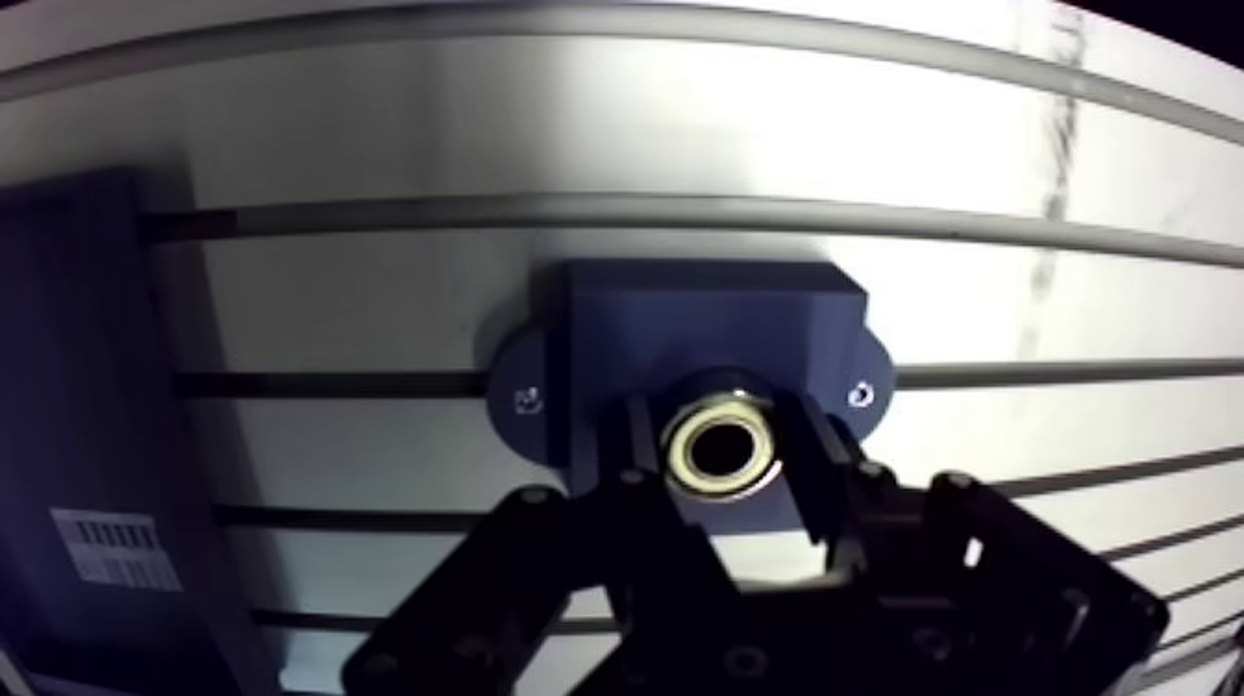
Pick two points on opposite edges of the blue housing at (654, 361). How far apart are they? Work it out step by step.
Physical size ≈ 10.1 cm
Endpoints: (489, 393), (864, 322)
Size in the image = √((864 - 489)² + (393 - 322)²) = 382 px
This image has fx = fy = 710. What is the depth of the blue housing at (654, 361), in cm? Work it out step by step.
Depth = focal length · physical size / size in the image = 710 · 10.1 / 382 = 18.8 cm
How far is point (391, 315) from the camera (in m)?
0.189
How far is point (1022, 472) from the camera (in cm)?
23.2
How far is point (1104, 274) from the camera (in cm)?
19.9
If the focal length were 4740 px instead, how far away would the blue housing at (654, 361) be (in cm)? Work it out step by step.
Depth = focal length · physical size / size in the image = 4740 · 10.1 / 382 = 125.3 cm
